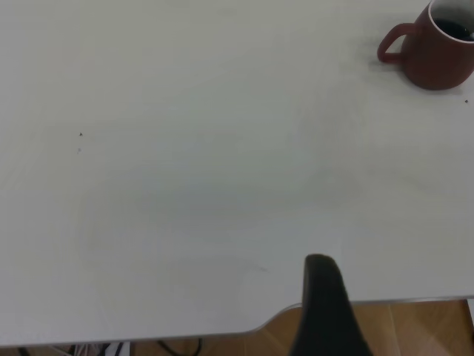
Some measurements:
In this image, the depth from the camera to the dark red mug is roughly 21.1 inches.
